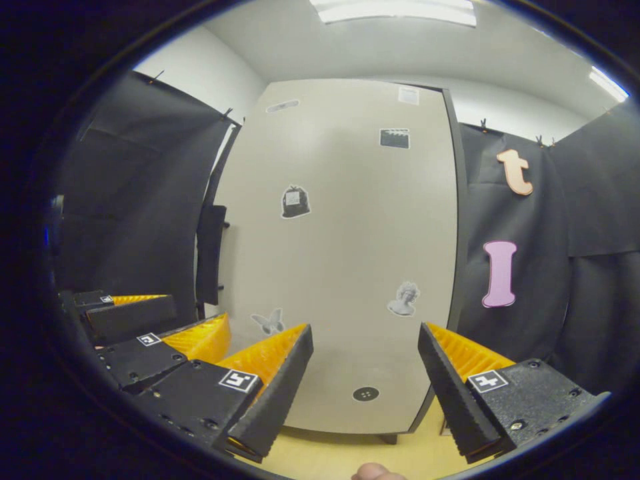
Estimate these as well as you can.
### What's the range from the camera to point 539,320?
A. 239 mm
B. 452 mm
B

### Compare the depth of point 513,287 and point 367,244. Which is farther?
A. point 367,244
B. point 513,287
B

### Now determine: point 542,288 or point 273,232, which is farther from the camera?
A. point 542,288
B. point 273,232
A

